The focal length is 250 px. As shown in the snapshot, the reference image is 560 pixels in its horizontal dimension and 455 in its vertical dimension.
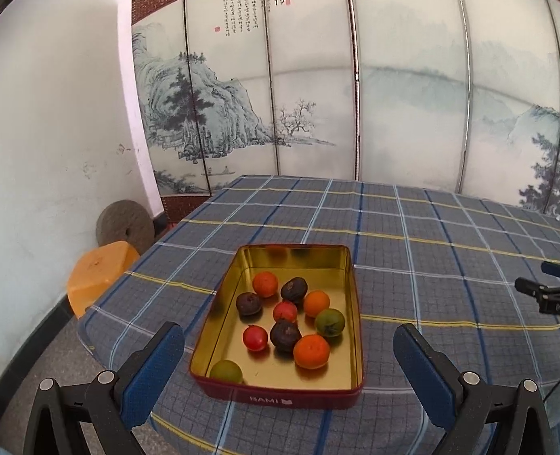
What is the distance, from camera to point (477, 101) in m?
0.698

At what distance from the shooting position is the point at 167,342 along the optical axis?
89 mm

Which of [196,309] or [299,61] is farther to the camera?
[299,61]

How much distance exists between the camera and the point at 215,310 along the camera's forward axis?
0.298m

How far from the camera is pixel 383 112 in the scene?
2.950ft

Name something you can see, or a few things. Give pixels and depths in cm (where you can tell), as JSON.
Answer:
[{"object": "checked cloth", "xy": [427, 260], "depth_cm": 39.7}, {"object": "orange stool", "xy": [97, 276], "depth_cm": 70.5}, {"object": "tin", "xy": [343, 269]}, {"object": "painted screen", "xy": [407, 98], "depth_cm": 83.1}, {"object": "round stone", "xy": [124, 229], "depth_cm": 147.8}]

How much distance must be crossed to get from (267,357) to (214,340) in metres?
0.073

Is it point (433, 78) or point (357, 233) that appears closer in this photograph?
point (357, 233)

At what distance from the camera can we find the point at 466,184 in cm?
88.8

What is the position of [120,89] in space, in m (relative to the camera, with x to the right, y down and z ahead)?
(-1.144, -1.025, 1.314)

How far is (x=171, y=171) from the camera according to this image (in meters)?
1.638

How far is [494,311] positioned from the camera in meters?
0.266

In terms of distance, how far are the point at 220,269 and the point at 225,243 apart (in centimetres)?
8.5

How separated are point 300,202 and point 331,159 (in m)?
0.587

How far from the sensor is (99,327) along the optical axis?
31.5 cm

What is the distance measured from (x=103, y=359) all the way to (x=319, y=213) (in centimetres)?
54.3

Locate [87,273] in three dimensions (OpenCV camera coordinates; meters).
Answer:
(-0.742, 0.152, 0.729)

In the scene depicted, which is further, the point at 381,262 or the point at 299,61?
the point at 299,61
